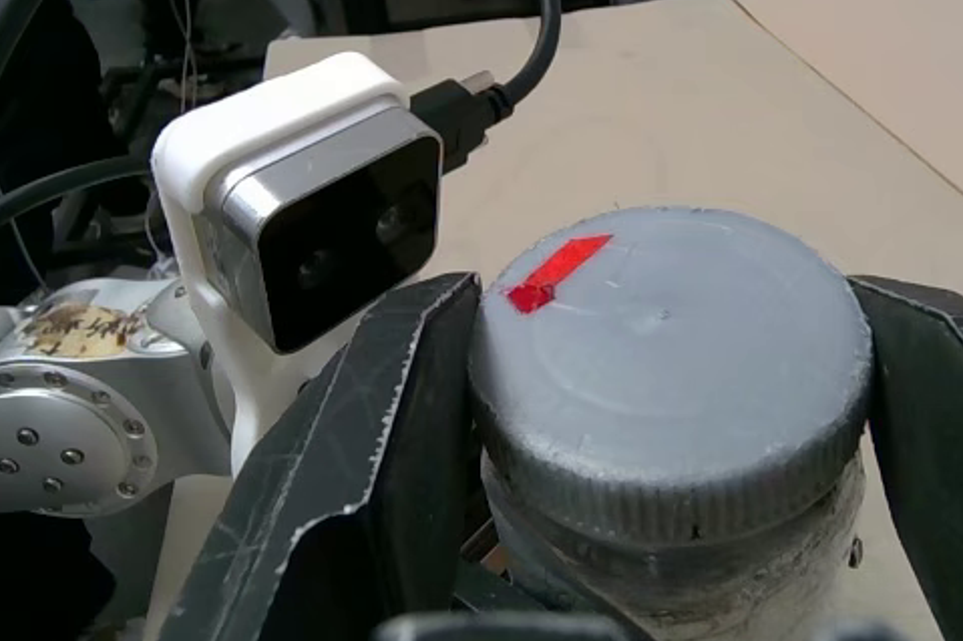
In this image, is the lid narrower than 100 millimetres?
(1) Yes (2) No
1
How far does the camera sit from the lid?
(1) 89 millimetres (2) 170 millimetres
1
